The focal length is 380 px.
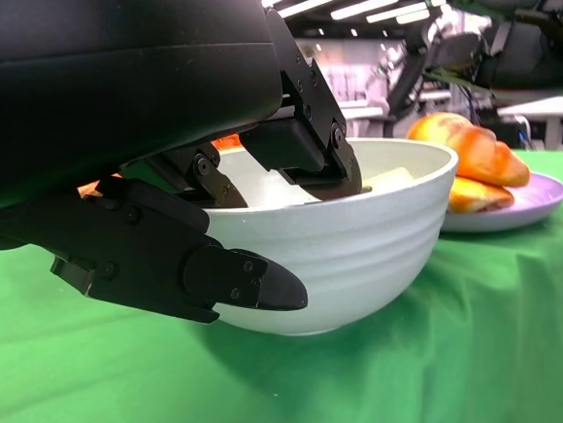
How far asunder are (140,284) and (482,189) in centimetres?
29.0

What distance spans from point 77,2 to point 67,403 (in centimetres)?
19.4

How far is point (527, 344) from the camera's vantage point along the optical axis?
240mm

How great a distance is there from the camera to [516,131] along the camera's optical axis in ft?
9.273

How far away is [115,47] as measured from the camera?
0.218 ft

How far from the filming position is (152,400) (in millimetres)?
185

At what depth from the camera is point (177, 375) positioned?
200mm

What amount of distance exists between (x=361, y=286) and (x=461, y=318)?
92 mm

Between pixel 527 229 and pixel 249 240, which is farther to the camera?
pixel 527 229

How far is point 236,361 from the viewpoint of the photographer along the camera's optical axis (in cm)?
20.6

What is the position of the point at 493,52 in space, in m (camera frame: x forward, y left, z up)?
(0.334, -0.191, 0.143)

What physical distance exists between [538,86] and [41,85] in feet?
1.258

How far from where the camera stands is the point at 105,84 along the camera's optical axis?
0.216 ft

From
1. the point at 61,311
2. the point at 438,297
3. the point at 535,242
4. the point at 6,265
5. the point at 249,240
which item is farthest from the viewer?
the point at 6,265

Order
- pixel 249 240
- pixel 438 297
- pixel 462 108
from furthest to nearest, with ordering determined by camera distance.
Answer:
pixel 462 108 > pixel 438 297 > pixel 249 240

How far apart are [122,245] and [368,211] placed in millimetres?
97

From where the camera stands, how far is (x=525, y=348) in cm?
23.8

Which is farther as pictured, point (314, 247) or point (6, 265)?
point (6, 265)

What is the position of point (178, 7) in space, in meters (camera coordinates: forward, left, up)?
(0.075, 0.020, 0.040)

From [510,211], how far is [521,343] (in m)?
0.122

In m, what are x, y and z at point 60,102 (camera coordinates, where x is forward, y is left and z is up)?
(0.062, 0.036, 0.018)

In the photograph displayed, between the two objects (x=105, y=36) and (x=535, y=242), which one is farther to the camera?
(x=535, y=242)

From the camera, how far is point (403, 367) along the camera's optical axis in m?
0.192
